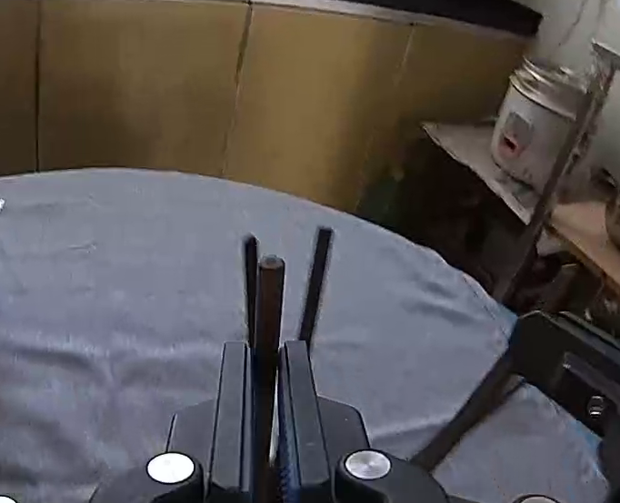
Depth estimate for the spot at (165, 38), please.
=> about 103 cm
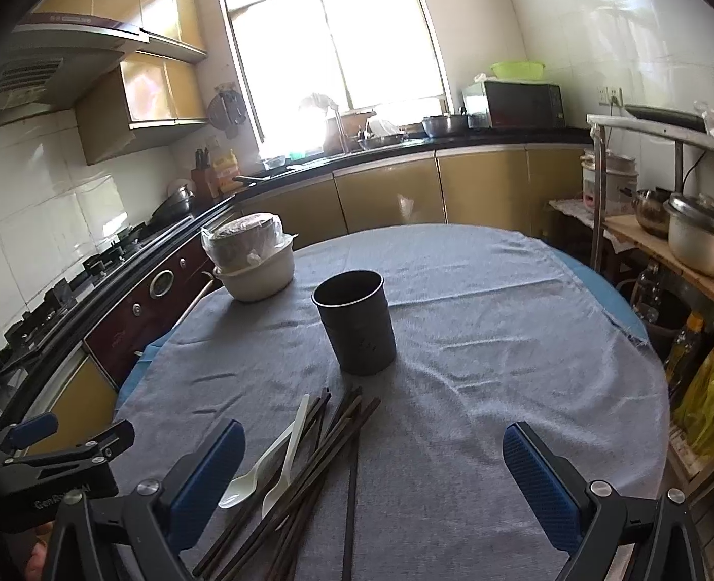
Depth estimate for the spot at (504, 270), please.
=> about 49 cm
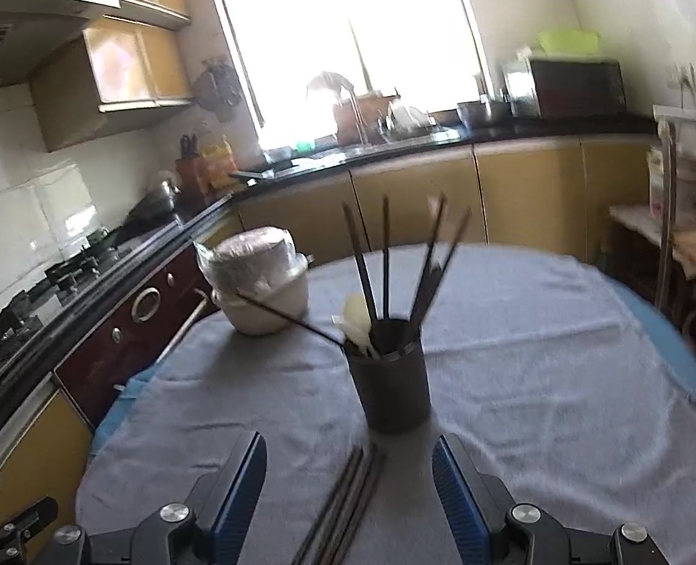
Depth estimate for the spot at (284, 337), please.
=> about 63 cm
